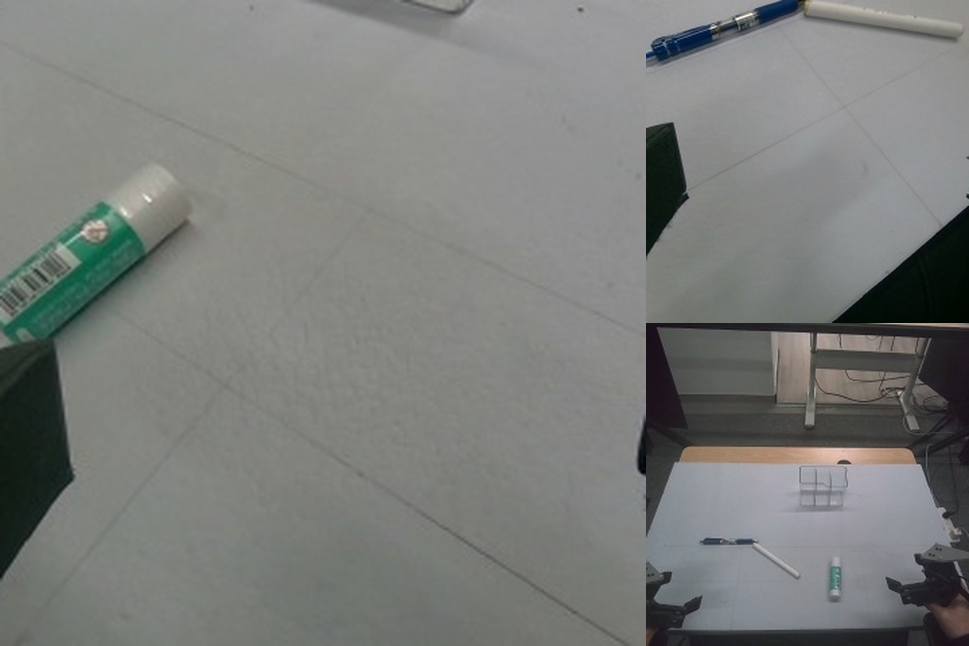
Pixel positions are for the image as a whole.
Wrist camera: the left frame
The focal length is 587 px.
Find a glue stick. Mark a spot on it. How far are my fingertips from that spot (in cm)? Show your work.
Where the fingertips would meet: at (344, 356), depth ≈ 11.2 cm
Glue stick: at (65, 259), depth ≈ 20.4 cm
Forward = object depth − fingertip depth = 20.4 − 11.2 = 9.2 cm
Right of the fingertips ≈ -9.0 cm
Down from the fingertips ≈ -2.8 cm
Total distance = √(forward² + right² + down²) = √(9.2² + (-9.0)² + (-2.8)²) = 13.2 cm
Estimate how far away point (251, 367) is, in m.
0.205
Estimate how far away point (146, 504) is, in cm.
18.4
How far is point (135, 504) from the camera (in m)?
0.184
